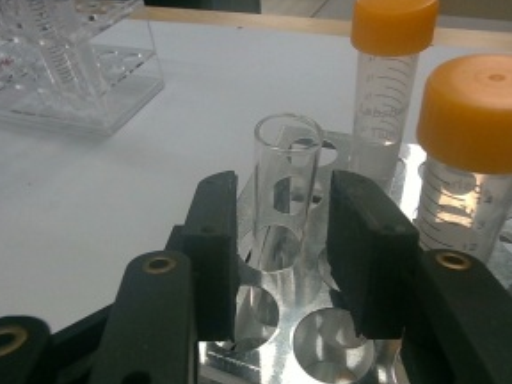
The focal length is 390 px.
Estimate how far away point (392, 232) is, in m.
0.075
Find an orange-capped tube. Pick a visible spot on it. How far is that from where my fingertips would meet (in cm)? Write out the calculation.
Where the fingertips would meet: pixel (286, 230), depth ≈ 11.2 cm
Orange-capped tube: pixel (498, 96), depth ≈ 5.6 cm
Forward = object depth - fingertip depth = 5.6 - 11.2 = -5.6 cm
Right of the fingertips ≈ 2.7 cm
Down from the fingertips ≈ -2.3 cm
Total distance = sqrt(forward^2 + right^2 + down^2) = sqrt((-5.6)^2 + 2.7^2 + (-2.3)^2) = 6.6 cm
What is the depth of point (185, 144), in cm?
27.8
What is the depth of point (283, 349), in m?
0.081
